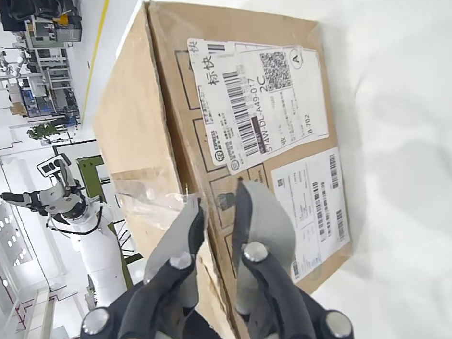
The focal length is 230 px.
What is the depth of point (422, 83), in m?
0.154
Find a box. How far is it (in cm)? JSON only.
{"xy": [162, 145], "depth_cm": 15.2}
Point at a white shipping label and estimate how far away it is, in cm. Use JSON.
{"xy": [309, 189], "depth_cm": 20.1}
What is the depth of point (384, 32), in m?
0.161
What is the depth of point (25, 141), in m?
4.984
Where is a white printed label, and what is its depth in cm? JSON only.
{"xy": [262, 103], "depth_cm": 16.7}
